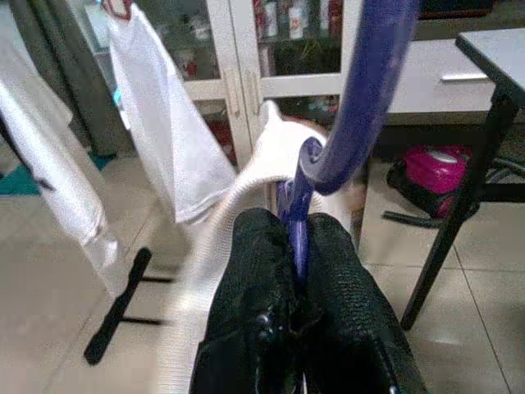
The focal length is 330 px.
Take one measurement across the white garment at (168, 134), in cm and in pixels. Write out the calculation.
Actual size ~ 30.5 cm
Edge pixels: (110, 30), (209, 207)
Apparent size = sqrt((209 - 110)**2 + (207 - 30)**2) = 203 px
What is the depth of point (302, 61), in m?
0.947
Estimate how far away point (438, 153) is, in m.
1.050
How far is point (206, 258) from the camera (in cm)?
12.4
